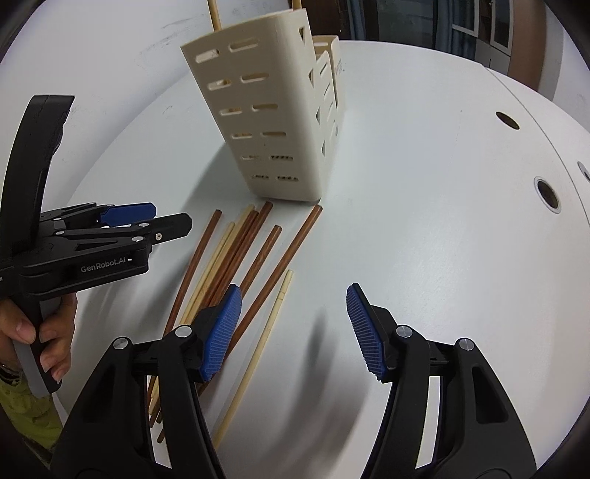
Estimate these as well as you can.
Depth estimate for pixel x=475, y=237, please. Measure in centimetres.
around 16.6cm
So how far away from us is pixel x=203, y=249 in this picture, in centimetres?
around 19.5cm
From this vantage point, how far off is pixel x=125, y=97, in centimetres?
around 51.1cm
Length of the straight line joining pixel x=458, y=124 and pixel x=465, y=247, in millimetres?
around 212mm
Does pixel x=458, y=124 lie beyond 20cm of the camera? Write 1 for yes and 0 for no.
1
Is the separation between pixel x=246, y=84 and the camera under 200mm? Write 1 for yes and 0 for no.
1
